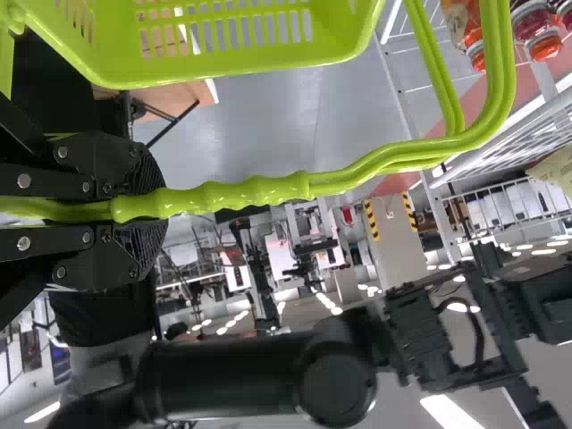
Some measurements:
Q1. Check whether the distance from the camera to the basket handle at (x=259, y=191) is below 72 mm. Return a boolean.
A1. False

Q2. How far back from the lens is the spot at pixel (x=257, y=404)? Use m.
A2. 0.34 m.

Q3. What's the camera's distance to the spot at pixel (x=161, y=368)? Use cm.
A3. 36 cm.

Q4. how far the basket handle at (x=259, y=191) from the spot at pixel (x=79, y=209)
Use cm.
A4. 8 cm.

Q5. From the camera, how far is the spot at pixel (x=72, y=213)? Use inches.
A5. 6 in.

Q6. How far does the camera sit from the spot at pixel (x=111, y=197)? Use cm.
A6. 16 cm.

